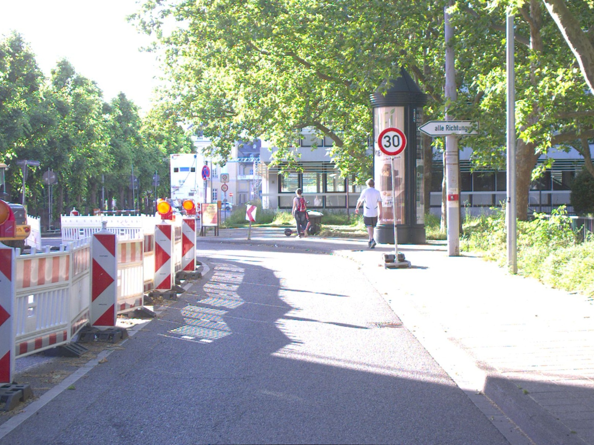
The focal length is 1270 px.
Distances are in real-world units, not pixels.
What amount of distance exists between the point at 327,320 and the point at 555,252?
6.97 metres

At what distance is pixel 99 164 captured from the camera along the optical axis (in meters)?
75.7

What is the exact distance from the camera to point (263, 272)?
26.4 metres

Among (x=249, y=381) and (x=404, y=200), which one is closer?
(x=249, y=381)

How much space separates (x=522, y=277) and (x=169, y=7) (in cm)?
1940

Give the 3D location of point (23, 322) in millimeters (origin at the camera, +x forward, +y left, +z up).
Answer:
(9401, 2022, -734)

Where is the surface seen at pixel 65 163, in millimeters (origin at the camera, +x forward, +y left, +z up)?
(68986, 12546, 3182)

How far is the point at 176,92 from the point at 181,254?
39024 millimetres

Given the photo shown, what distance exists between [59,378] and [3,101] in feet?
153

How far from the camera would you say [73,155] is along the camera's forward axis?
69.1 meters

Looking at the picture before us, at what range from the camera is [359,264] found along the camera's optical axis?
29679mm

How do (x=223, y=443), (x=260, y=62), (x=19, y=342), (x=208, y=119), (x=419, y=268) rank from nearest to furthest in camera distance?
1. (x=223, y=443)
2. (x=19, y=342)
3. (x=419, y=268)
4. (x=260, y=62)
5. (x=208, y=119)

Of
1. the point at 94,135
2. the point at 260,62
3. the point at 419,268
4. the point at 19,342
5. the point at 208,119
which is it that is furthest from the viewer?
the point at 94,135

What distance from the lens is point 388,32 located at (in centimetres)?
3530

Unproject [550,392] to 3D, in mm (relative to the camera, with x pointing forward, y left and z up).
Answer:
(9616, -1908, -1275)

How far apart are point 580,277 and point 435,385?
834cm

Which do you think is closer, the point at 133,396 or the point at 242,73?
the point at 133,396

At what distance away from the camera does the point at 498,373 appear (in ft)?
35.5

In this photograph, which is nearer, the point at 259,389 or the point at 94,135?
the point at 259,389

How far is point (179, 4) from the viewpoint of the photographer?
38.9m

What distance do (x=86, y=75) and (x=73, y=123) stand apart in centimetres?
747

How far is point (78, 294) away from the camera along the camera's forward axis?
1264 cm

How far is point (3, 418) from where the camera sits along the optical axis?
914 cm
